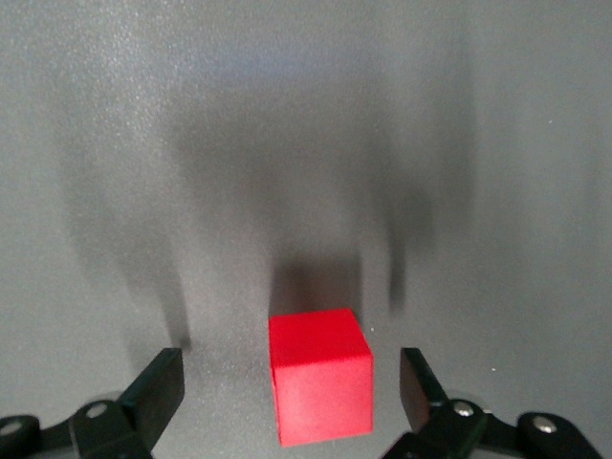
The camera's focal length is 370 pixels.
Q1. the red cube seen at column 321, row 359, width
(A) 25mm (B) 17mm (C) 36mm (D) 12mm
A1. (C) 36mm

